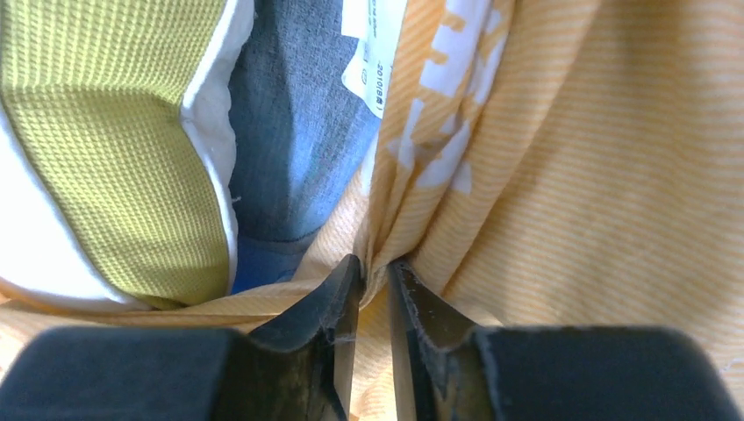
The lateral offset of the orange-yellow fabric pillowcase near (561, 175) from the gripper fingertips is 5.1 centimetres to the right.
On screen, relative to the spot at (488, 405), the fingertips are higher.
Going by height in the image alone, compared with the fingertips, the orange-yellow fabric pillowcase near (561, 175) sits higher.
